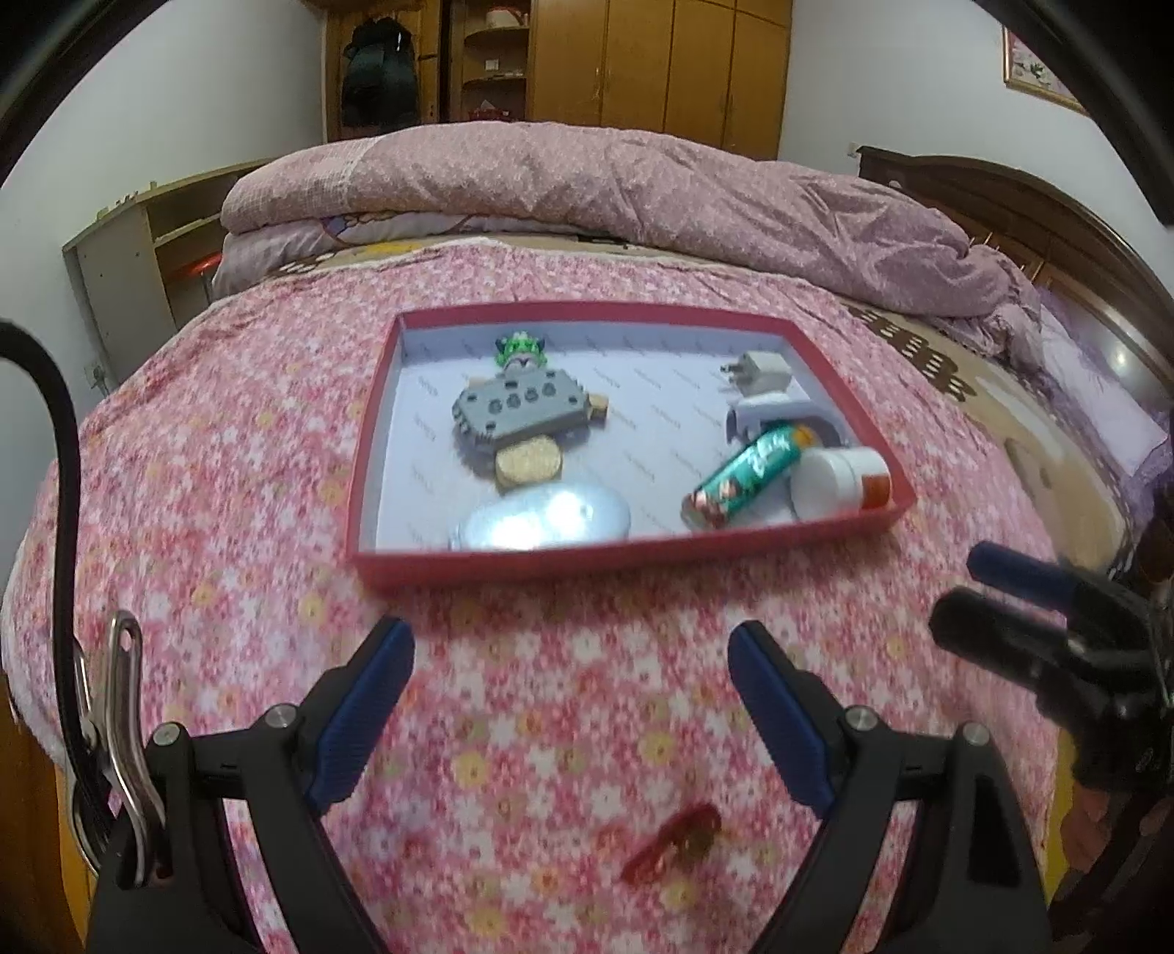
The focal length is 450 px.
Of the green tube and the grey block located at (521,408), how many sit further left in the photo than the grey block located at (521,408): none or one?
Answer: none
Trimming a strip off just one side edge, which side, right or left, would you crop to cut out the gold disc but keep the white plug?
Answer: left
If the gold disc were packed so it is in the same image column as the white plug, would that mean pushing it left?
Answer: no
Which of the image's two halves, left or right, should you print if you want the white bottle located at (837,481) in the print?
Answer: right
